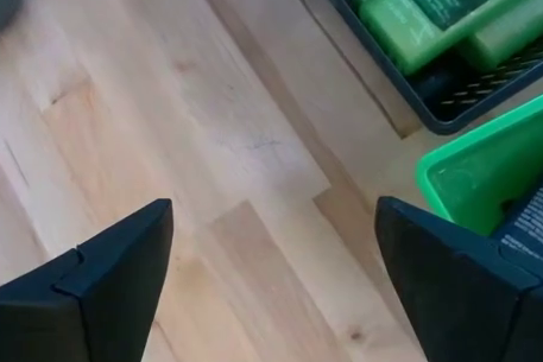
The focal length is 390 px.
- Left or right of the gripper: the green basket near (479, 172)?
- right
- What is the forward (approach-axis) distance from the jaw tips to the green basket near (479, 172) in mm?
- ~80 mm
- Relative to the gripper's current aim, how far over and up or down is the black basket near (460, 84) in mm?
- right: 95 mm, then up: 21 mm
- What's the forward offset of the black basket near (460, 84) from the fingertips along the tool axis in mm?
- ~95 mm
